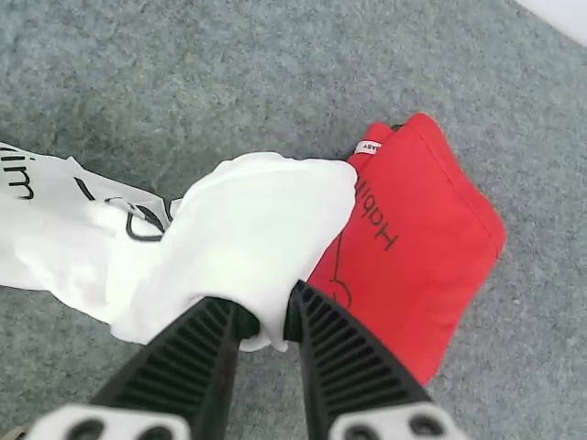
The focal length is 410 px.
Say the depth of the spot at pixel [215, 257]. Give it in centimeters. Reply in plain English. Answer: Close to 13.1 cm.
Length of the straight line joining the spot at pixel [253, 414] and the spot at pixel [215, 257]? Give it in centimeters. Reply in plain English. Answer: They're about 21.4 cm apart.
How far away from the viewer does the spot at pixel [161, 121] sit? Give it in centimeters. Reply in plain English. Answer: The depth is 30.3 cm.
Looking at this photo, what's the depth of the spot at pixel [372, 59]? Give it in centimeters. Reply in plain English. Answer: Around 38.5 cm.
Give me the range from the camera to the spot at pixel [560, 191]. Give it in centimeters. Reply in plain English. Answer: The spot at pixel [560, 191] sits about 45.9 cm away.
